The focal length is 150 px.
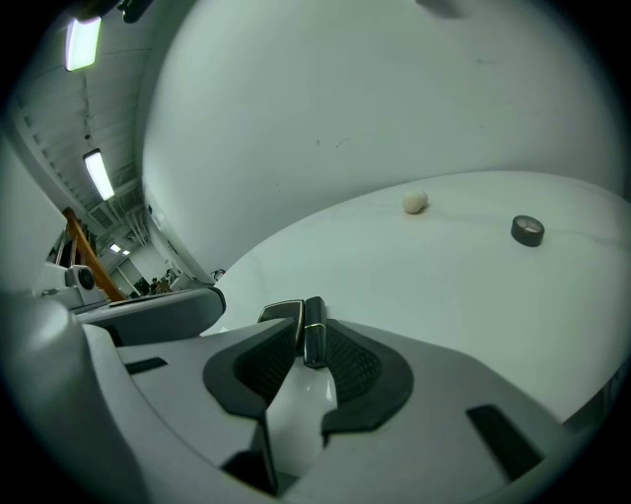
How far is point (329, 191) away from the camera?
530 millimetres

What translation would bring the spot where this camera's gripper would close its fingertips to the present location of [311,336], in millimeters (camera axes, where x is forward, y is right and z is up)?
(33, 5, -38)

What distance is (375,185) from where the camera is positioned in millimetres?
451

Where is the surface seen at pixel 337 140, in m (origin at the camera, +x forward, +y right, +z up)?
(0.413, 0.078, 0.346)

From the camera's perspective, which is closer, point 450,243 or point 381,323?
point 381,323

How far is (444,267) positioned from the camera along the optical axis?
0.142m

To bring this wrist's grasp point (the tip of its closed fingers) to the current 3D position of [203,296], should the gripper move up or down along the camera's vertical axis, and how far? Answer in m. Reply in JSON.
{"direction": "up", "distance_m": 0.022}

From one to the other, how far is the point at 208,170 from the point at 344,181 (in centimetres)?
81.0

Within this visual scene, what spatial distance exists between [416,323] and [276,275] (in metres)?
0.247

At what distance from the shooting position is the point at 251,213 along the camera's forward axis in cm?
77.5

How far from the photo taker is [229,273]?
40.7 cm

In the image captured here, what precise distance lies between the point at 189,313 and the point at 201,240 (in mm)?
1662

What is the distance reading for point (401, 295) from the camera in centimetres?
14.5

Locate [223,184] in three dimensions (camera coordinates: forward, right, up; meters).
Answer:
(0.741, -0.518, 0.364)

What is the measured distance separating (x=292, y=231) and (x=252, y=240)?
568mm

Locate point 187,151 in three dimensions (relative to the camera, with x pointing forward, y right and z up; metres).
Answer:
(0.693, -0.822, 0.635)

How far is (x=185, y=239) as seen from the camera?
158.0 cm

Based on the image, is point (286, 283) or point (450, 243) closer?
point (450, 243)

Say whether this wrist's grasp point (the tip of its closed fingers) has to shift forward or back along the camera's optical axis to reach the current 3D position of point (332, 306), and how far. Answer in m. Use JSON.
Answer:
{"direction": "forward", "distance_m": 0.070}

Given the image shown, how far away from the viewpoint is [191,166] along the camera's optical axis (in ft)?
2.518

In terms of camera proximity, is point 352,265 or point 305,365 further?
point 352,265

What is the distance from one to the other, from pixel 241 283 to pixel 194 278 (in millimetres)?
3399

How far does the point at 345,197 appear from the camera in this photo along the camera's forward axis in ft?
1.694

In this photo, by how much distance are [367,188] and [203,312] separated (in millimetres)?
523

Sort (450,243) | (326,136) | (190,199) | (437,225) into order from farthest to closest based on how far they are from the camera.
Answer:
(190,199) > (326,136) > (437,225) > (450,243)

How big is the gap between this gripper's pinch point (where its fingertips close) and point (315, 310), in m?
0.055

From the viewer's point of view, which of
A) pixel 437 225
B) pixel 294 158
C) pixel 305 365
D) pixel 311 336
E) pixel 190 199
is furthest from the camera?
pixel 190 199
